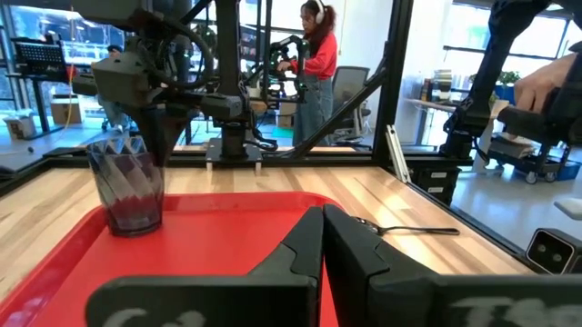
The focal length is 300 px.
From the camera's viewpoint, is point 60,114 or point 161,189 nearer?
point 161,189

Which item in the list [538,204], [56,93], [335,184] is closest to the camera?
[335,184]

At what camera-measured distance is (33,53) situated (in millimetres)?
3232

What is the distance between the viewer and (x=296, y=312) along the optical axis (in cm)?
3.6

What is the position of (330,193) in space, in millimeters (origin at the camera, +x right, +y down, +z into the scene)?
(72, 52, 584)

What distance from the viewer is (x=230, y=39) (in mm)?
538

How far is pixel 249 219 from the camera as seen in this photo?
17.91 inches

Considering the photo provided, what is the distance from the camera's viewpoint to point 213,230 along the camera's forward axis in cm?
41.5

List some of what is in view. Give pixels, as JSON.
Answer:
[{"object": "person", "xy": [315, 67]}]

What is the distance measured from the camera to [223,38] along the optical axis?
0.54 meters

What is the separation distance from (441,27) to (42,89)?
5301 mm

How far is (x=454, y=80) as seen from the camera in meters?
3.83

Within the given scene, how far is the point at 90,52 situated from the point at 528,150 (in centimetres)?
547.6

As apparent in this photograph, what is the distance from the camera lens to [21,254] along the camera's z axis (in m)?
0.34

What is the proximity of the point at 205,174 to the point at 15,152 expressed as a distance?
3.55 metres

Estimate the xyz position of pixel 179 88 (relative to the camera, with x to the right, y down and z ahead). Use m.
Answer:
(-0.125, -0.085, 0.320)

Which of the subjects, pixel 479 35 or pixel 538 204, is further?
pixel 479 35

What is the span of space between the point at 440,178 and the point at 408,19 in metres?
0.42
